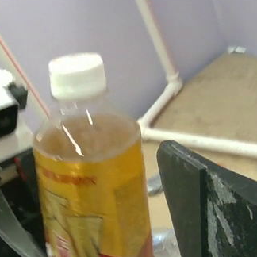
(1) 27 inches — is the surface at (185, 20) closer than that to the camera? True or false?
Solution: false
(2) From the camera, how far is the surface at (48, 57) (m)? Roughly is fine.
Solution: 0.78 metres
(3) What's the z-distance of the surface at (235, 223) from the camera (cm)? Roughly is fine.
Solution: 9 centimetres
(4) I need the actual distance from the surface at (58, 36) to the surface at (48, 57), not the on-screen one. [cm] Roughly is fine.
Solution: 5 centimetres
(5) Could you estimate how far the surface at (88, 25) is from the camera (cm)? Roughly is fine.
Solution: 82 centimetres
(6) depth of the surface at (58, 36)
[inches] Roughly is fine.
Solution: 31 inches
